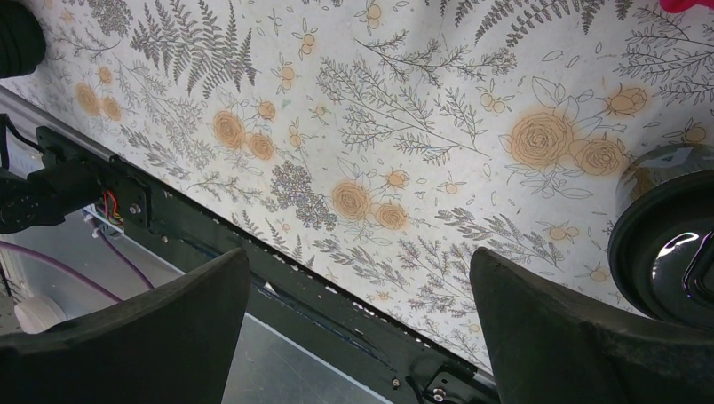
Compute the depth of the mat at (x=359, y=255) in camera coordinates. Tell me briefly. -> Looking through the camera, the mat at (x=359, y=255) is about 39.4 centimeters away.
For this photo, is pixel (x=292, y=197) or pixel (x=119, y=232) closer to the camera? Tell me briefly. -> Of pixel (x=292, y=197) and pixel (x=119, y=232), nearest the camera position is pixel (x=292, y=197).
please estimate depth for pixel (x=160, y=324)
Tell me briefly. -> The camera sees pixel (x=160, y=324) at a depth of 8.4 centimeters.
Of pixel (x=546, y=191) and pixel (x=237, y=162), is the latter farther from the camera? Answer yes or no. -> Yes.
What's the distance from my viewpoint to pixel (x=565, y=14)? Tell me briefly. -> Relative to the camera, pixel (x=565, y=14) sits at a depth of 23.8 centimeters.
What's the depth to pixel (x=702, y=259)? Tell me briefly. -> Looking through the camera, pixel (x=702, y=259) is about 16.6 centimeters away.
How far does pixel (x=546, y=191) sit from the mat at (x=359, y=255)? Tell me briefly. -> The straight-line distance between the mat at (x=359, y=255) and pixel (x=546, y=191) is 18.7 centimeters.
